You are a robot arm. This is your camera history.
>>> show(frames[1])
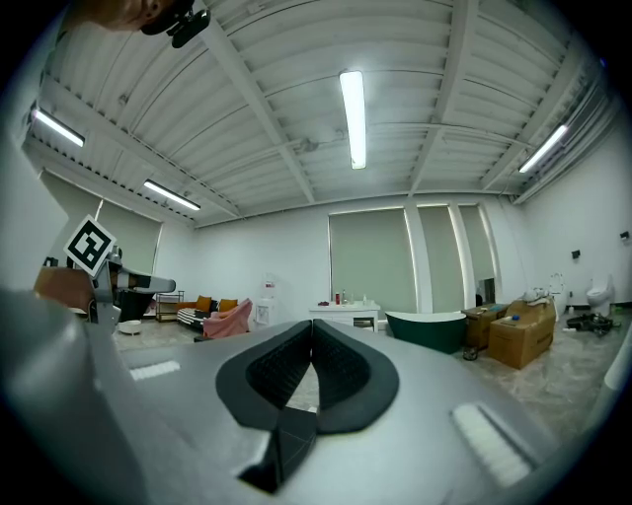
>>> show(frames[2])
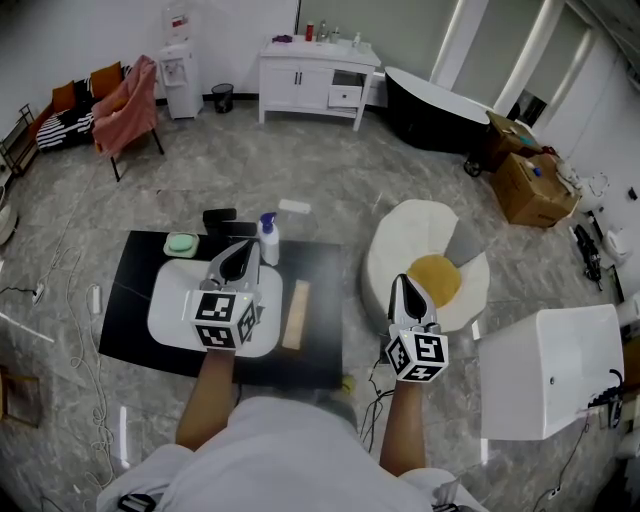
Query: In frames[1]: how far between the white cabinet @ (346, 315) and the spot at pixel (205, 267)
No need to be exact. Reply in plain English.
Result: Estimated: 3.5 meters.
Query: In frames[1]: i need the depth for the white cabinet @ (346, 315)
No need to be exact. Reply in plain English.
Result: 1.9 meters or so.
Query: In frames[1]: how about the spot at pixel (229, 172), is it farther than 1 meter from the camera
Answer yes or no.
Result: Yes.
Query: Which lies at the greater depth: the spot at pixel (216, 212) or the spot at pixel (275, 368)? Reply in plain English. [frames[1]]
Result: The spot at pixel (216, 212), it's more distant.
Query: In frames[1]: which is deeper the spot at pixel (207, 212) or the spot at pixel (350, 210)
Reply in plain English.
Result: The more distant is the spot at pixel (207, 212).
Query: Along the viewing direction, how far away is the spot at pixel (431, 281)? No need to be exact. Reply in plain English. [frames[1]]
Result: Roughly 2.2 meters from the viewpoint.
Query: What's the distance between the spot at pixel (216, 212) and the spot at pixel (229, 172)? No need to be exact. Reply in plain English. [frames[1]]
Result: About 1.7 meters apart.
